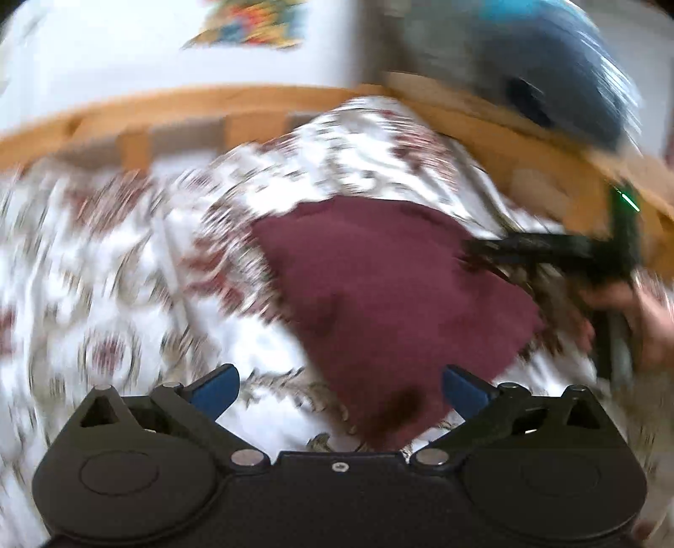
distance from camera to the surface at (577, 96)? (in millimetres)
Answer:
290 millimeters
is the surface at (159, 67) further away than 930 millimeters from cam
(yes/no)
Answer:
no
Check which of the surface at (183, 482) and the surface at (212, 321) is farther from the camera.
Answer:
the surface at (212, 321)
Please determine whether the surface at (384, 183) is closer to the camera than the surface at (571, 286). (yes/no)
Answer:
no
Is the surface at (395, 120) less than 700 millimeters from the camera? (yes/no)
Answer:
yes
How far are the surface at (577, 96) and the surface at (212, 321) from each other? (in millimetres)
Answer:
554 millimeters
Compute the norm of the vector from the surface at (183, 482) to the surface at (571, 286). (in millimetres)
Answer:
340 millimeters
